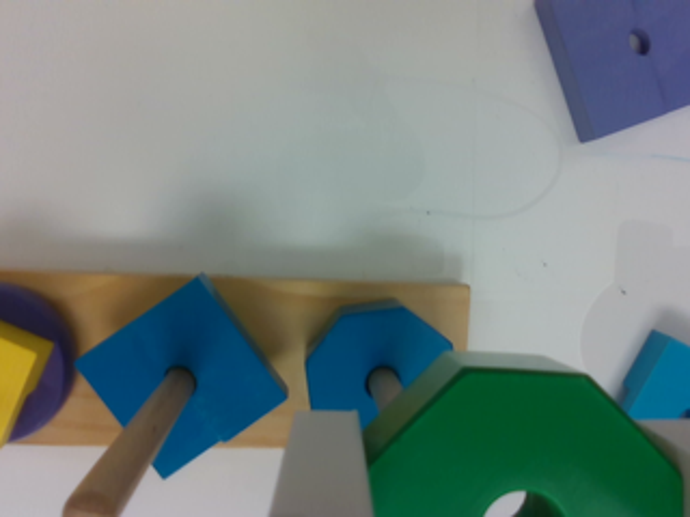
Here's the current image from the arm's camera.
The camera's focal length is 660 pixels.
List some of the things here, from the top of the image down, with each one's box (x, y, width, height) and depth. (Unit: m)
blue block: [535, 0, 155, 142], 0.335 m
blue block: [78, 276, 209, 202], 0.293 m
purple round block: [0, 284, 75, 158], 0.309 m
blue block: [306, 304, 147, 125], 0.305 m
yellow block: [0, 321, 54, 125], 0.289 m
blue block: [623, 332, 67, 88], 0.349 m

